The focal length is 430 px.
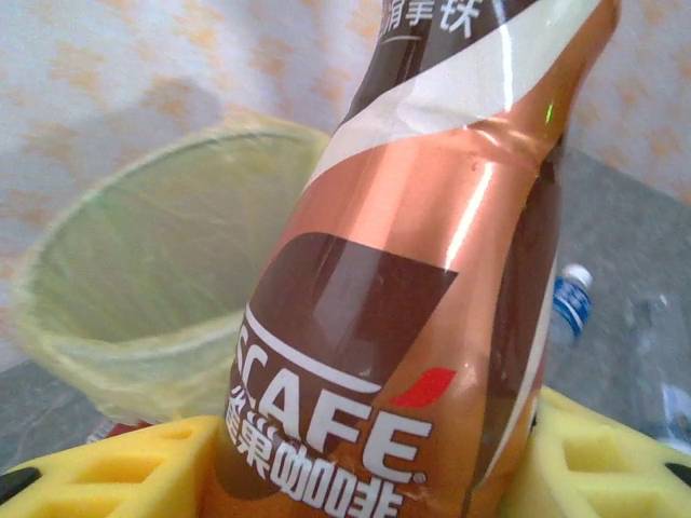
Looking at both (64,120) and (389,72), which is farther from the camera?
(64,120)

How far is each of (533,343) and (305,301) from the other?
3.4 centimetres

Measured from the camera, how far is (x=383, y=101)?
0.069 metres

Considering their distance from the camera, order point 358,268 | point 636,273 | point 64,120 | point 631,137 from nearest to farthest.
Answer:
point 358,268 < point 64,120 < point 636,273 < point 631,137

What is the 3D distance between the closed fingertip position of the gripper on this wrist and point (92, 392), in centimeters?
23.3

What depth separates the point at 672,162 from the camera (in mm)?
655

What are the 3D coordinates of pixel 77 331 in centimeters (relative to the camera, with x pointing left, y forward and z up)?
(19.9, 31.9, -5.4)

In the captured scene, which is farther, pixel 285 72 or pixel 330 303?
pixel 285 72

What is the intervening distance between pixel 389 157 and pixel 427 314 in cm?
2.4

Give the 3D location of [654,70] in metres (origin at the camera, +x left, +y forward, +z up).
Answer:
(-0.463, 0.619, 0.279)

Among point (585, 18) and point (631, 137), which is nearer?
point (585, 18)

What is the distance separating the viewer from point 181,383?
0.813 feet

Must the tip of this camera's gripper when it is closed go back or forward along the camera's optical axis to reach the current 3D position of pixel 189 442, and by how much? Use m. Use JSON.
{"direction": "back", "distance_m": 0.022}

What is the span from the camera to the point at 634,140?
2.283 feet

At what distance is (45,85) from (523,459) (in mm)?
577

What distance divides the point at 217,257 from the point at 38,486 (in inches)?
17.95

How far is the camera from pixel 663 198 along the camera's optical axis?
0.620m

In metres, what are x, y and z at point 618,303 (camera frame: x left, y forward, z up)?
(-0.341, 0.516, -0.054)

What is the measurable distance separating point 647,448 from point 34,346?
1.019ft

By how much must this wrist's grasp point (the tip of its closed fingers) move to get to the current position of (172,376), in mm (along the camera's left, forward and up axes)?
(98, 151, -32)

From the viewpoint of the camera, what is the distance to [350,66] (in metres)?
0.601

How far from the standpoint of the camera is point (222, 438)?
0.240 ft

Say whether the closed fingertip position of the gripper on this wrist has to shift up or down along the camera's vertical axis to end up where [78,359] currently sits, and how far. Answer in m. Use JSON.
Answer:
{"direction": "down", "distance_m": 0.025}

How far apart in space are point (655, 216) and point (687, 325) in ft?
0.621

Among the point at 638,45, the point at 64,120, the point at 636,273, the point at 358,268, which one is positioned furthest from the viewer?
the point at 638,45

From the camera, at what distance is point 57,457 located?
0.226 feet

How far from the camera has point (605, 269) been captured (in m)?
0.554
